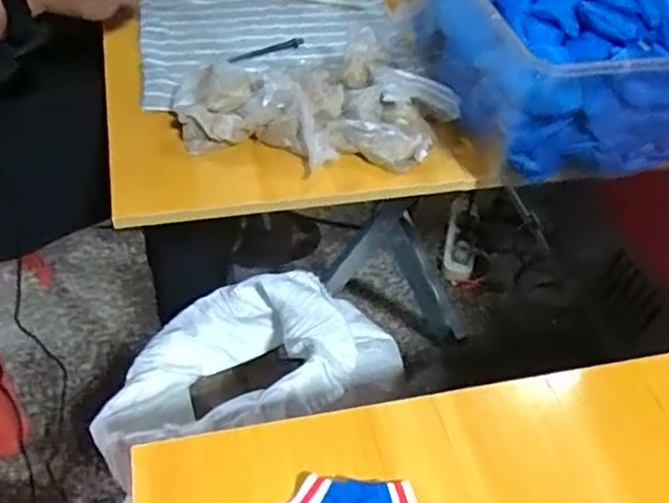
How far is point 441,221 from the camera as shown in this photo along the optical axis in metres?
1.407

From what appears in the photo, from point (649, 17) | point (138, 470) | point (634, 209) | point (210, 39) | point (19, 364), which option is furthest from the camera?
point (634, 209)

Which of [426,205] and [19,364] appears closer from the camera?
[19,364]

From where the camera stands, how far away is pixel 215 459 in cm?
43.5

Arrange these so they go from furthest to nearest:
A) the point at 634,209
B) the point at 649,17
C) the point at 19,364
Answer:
the point at 634,209 > the point at 19,364 > the point at 649,17

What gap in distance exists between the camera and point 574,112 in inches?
21.41

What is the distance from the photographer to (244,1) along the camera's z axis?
814mm

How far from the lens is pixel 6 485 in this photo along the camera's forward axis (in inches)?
38.17

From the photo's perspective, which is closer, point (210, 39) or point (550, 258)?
point (210, 39)

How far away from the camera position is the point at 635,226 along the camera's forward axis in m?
1.299

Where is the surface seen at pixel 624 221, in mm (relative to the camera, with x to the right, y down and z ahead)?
(568, -60, 1301)

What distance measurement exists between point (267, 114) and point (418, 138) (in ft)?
0.461

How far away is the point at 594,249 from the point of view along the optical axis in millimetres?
1334

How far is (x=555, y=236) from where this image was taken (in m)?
1.344

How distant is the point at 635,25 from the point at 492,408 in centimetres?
38.4

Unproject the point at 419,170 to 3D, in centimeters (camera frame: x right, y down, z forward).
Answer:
(7.7, -7.4, 60.3)

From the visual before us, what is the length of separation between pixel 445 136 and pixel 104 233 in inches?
33.78

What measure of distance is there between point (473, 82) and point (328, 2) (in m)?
0.295

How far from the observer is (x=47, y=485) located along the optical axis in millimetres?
961

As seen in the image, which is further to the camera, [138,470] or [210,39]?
[210,39]

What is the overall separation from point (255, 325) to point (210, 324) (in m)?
0.056

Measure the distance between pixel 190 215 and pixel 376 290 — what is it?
2.370 ft

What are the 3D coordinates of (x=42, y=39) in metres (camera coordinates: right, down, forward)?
(-0.293, -0.212, 0.664)
